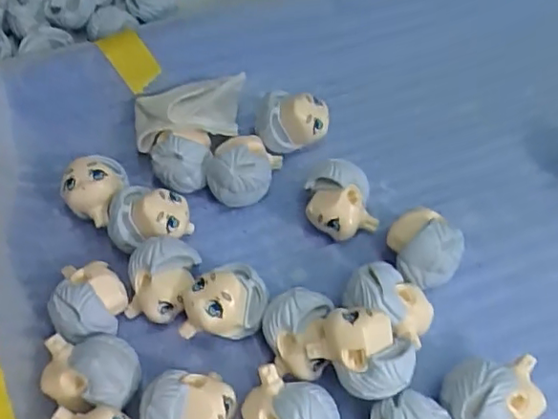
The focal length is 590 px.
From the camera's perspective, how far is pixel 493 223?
0.700 ft

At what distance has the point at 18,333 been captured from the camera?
0.622 feet

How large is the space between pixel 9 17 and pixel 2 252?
0.126 m

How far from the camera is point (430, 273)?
0.192m

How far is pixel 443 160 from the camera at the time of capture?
231mm

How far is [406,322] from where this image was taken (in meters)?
0.181

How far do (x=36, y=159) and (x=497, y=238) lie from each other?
177 millimetres

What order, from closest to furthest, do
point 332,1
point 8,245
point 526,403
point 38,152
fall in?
point 526,403 → point 8,245 → point 38,152 → point 332,1

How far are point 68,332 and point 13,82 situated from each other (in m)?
0.107

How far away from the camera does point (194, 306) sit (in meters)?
0.184

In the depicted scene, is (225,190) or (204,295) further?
(225,190)

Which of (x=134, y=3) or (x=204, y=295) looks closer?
(x=204, y=295)

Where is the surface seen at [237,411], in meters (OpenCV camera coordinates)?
(-0.013, 0.061, 0.179)

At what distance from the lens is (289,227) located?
0.726 feet

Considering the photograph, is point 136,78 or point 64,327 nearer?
point 64,327

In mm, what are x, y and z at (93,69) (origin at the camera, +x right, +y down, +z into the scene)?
(-74, -55, 235)

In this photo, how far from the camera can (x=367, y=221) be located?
0.692 ft

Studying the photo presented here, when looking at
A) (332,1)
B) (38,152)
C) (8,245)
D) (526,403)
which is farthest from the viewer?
(332,1)

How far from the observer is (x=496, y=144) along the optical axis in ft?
0.785

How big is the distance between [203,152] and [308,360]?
0.086 m

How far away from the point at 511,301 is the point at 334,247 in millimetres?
63

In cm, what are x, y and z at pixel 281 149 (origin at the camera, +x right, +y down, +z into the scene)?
(0.1, -2.3, 23.1)

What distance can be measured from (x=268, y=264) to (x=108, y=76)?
0.330 ft
